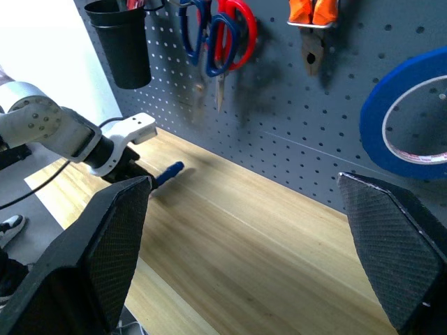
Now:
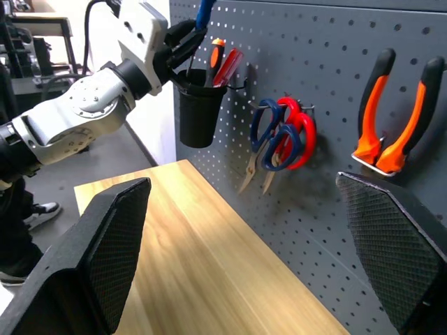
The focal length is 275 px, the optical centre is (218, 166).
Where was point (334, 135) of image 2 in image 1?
[267, 15]
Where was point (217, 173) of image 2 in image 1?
[169, 116]
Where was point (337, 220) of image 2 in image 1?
[294, 106]
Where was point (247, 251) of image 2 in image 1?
[222, 175]
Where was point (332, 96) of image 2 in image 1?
out of view
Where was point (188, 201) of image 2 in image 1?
[149, 152]
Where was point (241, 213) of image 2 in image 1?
[205, 145]
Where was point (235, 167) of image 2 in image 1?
[184, 100]
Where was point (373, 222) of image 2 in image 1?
on the gripper
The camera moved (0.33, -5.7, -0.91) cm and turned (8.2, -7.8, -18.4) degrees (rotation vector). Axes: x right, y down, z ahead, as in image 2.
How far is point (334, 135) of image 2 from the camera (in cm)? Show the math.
Same point in image 1: (267, 15)
Lens distortion: small
Without the rotation = (267, 15) rotated by (-8.2, 7.8, 18.4) degrees = (341, 85)
Parallax in y = 85 - 135 = -50 px
Pixels from centre = 85 - 166 = -81 px
Depth = (focal length × move down - pixels from centre × move ahead) / parallax = (275 × (-5.7) - (-81) × (-0.91)) / (-50) = (-1567.5 - 73.71) / (-50) = -1641.21 / (-50) = 32.8 cm
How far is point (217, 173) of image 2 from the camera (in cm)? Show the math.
Same point in image 1: (169, 116)
Lens distortion: small
Without the rotation = (169, 116) rotated by (-8.2, 7.8, 18.4) degrees = (218, 149)
Parallax in y = 149 - 173 = -24 px
Pixels from centre = 149 - 166 = -17 px
Depth = (focal length × move down - pixels from centre × move ahead) / parallax = (275 × (-5.7) - (-17) × (-0.91)) / (-24) = (-1567.5 - 15.47) / (-24) = -1582.97 / (-24) = 66.0 cm
